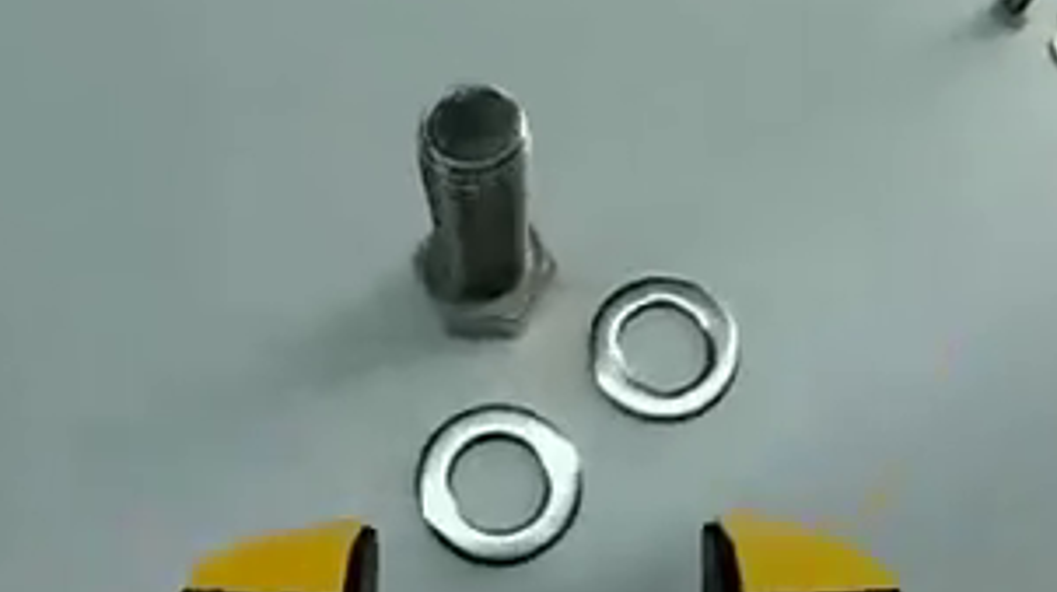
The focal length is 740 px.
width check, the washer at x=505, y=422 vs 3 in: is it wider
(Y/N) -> N.
